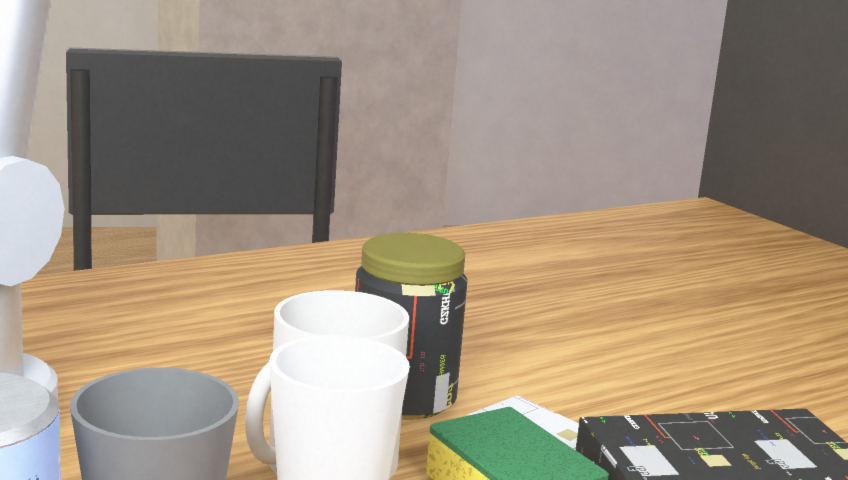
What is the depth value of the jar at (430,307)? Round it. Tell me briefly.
Its depth is about 0.75 m.
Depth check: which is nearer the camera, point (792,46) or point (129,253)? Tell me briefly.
The nearer one is point (792,46).
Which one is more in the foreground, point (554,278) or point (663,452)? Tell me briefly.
The closer one is point (663,452).
